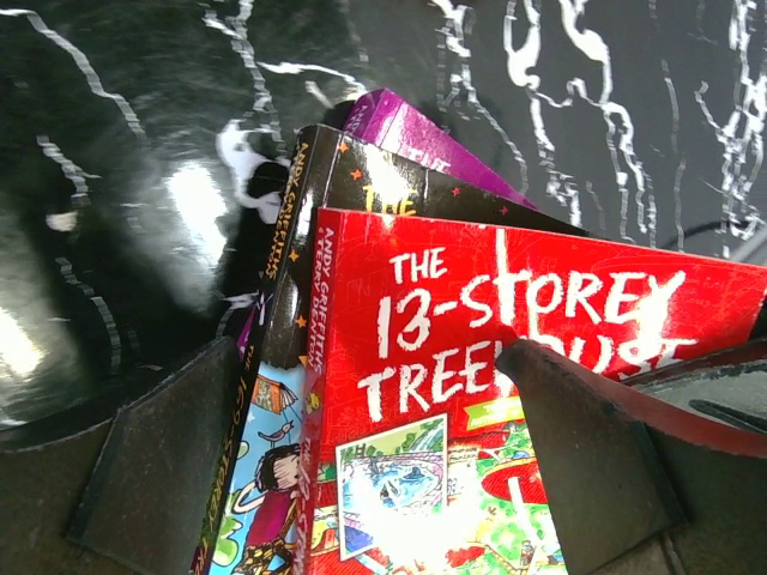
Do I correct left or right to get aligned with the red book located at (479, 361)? right
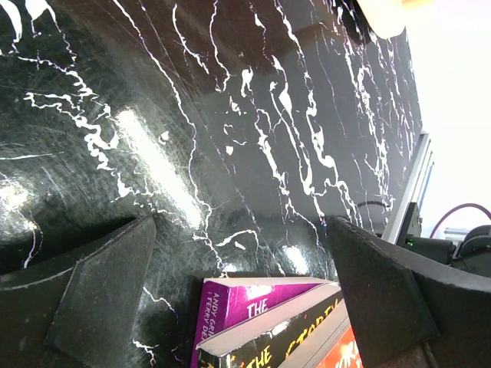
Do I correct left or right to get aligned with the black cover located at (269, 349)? right
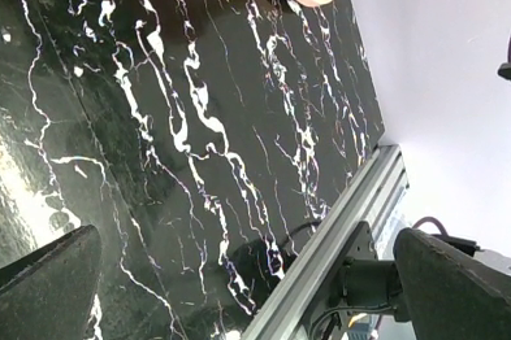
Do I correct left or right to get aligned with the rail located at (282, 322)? right
